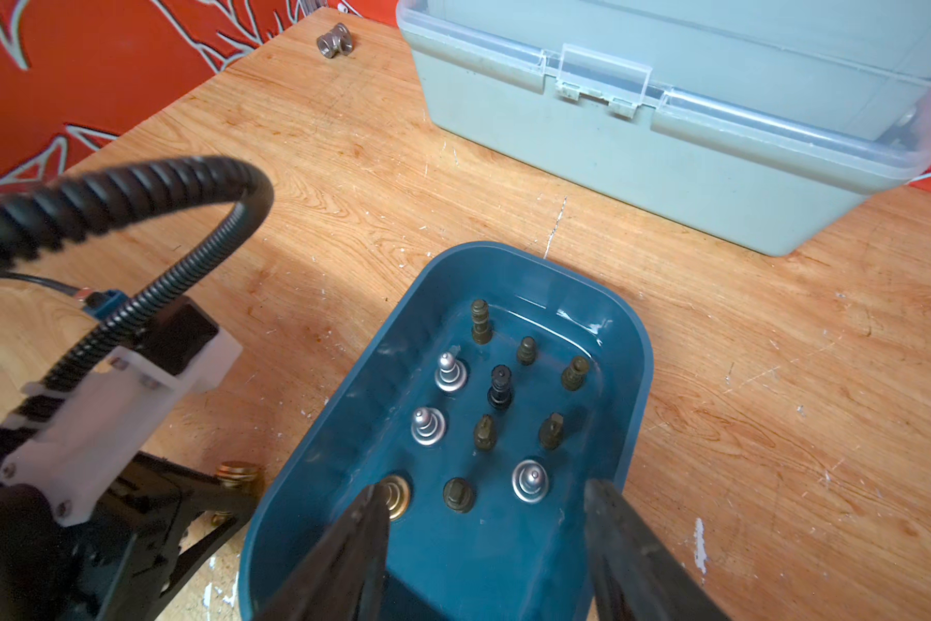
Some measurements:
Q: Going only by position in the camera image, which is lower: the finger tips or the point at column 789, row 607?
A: The point at column 789, row 607
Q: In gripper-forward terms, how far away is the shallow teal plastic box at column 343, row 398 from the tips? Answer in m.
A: Approx. 0.102 meters
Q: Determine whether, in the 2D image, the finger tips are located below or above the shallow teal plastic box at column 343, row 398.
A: Below
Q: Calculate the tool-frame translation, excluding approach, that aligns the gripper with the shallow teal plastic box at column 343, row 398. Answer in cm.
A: 8.9 centimeters left; 5.6 centimeters down
